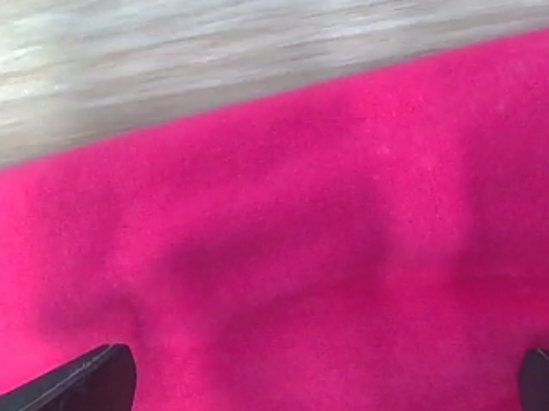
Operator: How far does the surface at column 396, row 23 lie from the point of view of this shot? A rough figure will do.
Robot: 6 inches
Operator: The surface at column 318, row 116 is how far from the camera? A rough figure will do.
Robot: 6 inches
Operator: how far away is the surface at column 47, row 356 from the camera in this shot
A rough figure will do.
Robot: 6 inches
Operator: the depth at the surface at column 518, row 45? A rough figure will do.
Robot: 5 inches
